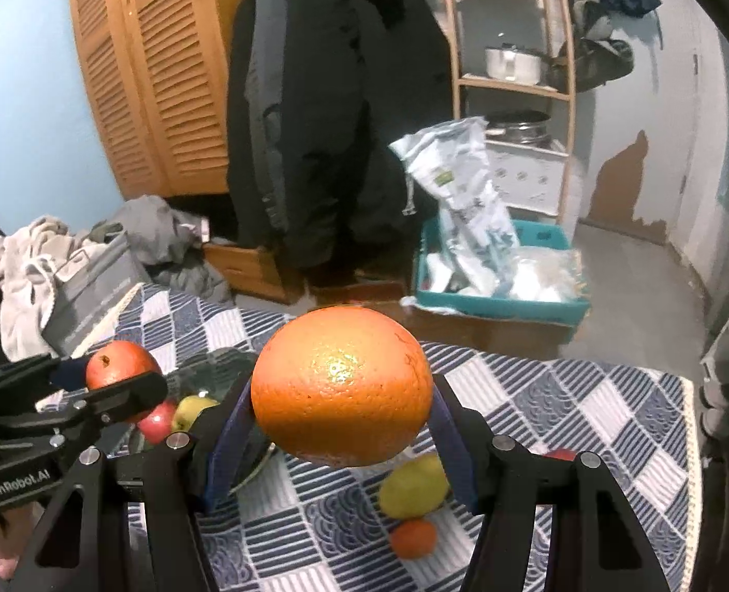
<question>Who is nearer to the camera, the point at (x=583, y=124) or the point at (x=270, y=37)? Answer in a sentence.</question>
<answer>The point at (x=270, y=37) is closer to the camera.</answer>
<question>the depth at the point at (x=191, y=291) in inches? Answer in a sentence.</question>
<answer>Its depth is about 37.1 inches.</answer>
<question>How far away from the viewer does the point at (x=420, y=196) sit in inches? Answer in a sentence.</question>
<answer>I'd estimate 23.5 inches.</answer>
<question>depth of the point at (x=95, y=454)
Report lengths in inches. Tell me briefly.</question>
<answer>Depth: 2.2 inches.</answer>
